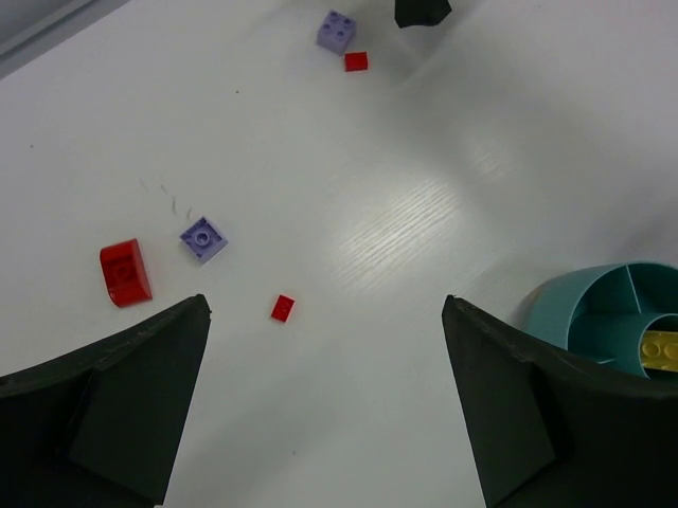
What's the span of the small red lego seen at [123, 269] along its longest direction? 5.9 cm
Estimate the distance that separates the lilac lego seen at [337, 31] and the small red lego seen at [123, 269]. 32.2 cm
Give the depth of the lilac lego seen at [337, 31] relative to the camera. 42.9 cm
